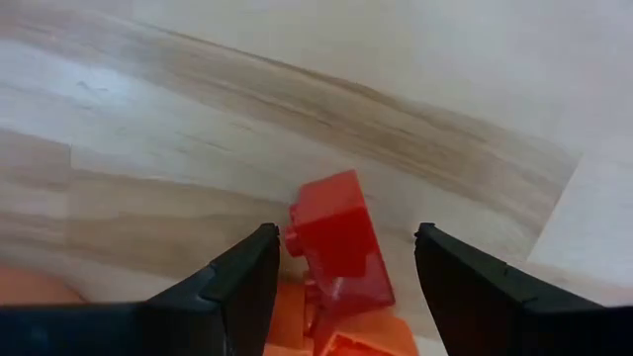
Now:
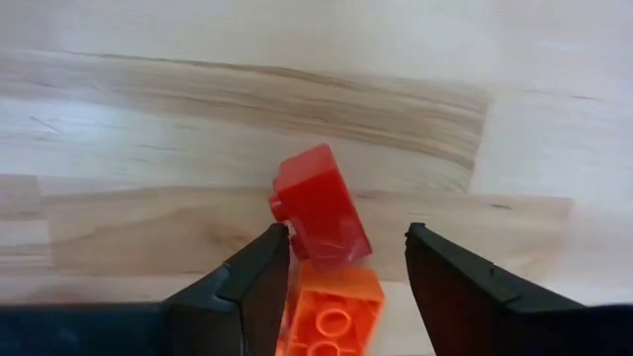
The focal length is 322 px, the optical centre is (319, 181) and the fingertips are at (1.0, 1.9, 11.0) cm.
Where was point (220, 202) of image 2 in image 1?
[252, 213]
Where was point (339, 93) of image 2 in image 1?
[405, 120]
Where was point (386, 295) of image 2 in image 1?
[419, 351]
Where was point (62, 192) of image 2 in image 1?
[94, 168]
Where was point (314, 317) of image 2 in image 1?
out of view
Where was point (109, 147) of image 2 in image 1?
[150, 130]
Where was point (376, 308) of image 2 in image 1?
out of view
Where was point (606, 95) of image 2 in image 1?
out of view
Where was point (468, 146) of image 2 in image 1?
[538, 209]
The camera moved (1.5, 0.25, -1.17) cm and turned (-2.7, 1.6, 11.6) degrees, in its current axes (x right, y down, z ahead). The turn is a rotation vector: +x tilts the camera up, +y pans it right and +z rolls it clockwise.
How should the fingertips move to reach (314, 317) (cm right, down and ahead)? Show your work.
In image 1: out of view, so can't triangulate
Estimated depth ≈ 11.9 cm
Right of the camera = (x - centre x) × depth / focal length = (314 - 319) × 11.9 / 322 = -0.2 cm
Down from the camera = (y - centre y) × depth / focal length = (317 - 181) × 11.9 / 322 = 5.0 cm
Offset = (right, down, depth) - fingertips = (-0.2, 5.0, 11.9) - (1.0, 1.9, 11.0) = (-1.2, 3.1, 0.9) cm
If I closed now, would that point be between the fingertips? no
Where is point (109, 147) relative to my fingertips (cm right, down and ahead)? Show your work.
In image 1: (150, 130)
Lens distortion: small, but there's too little parallax to triangulate reliably
Estimated depth ≈ 11.5 cm
Right of the camera = (x - centre x) × depth / focal length = (109 - 319) × 11.5 / 322 = -7.5 cm
Down from the camera = (y - centre y) × depth / focal length = (147 - 181) × 11.5 / 322 = -1.2 cm
Offset = (right, down, depth) - fingertips = (-7.5, -1.2, 11.5) - (1.0, 1.9, 11.0) = (-8.5, -3.1, 0.5) cm
If I closed now, would that point be between the fingertips? no
